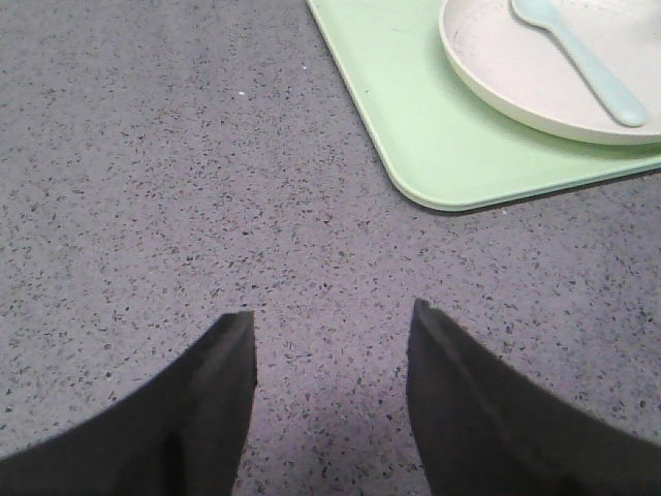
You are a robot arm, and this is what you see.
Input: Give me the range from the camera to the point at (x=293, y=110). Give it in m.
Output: ~0.335 metres
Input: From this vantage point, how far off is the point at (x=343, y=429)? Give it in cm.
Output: ~21.3 centimetres
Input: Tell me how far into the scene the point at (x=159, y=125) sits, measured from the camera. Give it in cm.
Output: ~32.2 centimetres
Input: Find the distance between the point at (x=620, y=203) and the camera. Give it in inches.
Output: ~11.6 inches
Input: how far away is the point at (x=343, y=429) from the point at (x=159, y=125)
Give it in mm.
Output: ~217 millimetres
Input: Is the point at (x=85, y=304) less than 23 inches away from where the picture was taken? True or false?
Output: True
